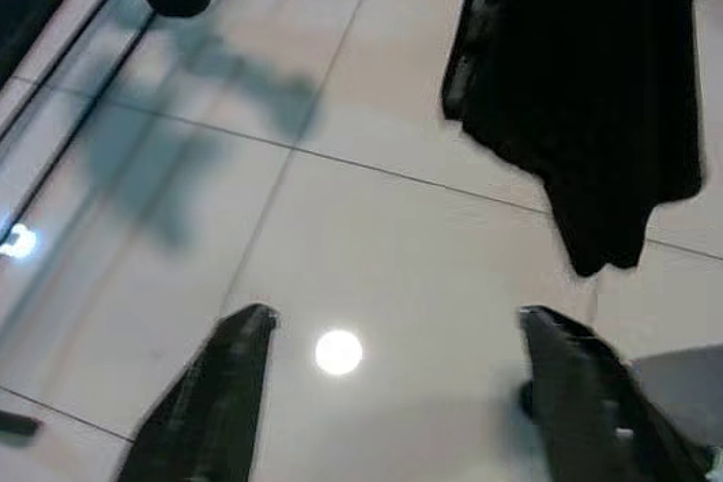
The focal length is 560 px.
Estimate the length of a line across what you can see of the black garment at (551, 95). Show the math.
Physical size ~ 9.7 cm
Edges: (443, 91), (696, 102)
Apparent size = sqrt((696 - 443)**2 + (102 - 91)**2) = 253 px
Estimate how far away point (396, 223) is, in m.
0.936
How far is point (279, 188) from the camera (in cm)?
98.2
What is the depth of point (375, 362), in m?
0.848
